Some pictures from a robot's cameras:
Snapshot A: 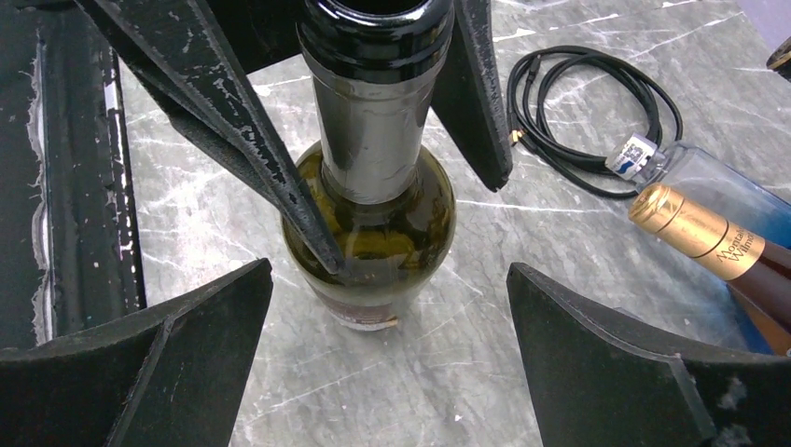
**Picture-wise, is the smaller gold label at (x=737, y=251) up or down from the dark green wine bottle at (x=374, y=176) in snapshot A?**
Down.

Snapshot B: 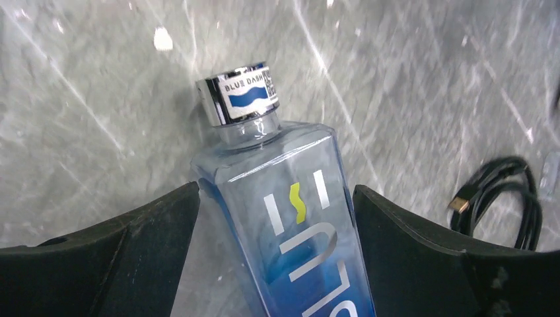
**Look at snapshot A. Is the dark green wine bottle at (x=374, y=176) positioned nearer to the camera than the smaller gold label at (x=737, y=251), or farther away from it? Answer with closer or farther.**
Closer.

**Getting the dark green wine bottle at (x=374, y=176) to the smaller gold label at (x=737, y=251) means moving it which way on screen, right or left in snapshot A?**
Right.

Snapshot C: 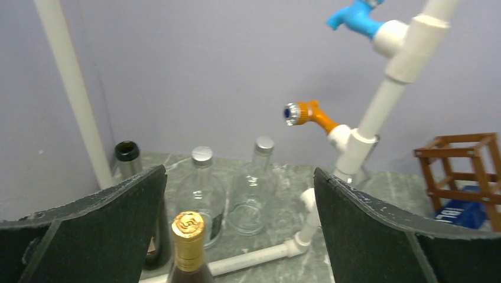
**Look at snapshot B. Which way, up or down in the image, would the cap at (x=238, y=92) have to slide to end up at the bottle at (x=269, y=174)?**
Down.

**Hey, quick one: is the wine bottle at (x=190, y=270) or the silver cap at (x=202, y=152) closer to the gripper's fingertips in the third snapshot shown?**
The wine bottle.

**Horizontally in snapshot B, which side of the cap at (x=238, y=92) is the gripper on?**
Right.

